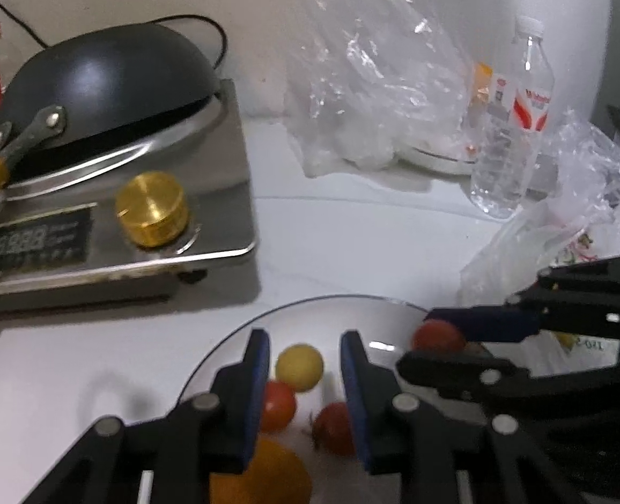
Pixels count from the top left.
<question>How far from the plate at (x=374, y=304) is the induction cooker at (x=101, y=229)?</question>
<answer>Close to 16.9 centimeters.</answer>
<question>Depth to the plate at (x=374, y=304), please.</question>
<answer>It's about 18.7 centimeters away.</answer>
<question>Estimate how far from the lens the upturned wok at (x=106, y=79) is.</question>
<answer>I'd estimate 22.4 centimeters.</answer>
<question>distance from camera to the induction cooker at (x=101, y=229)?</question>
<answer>Roughly 16.8 centimeters.</answer>
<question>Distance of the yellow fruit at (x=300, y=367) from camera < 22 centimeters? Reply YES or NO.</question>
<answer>YES</answer>
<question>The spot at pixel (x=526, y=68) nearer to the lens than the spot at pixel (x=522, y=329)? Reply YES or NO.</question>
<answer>NO</answer>
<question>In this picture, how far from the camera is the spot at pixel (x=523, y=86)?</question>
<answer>The depth is 23.7 centimeters.</answer>
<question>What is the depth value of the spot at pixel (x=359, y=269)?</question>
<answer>About 25.7 centimeters.</answer>
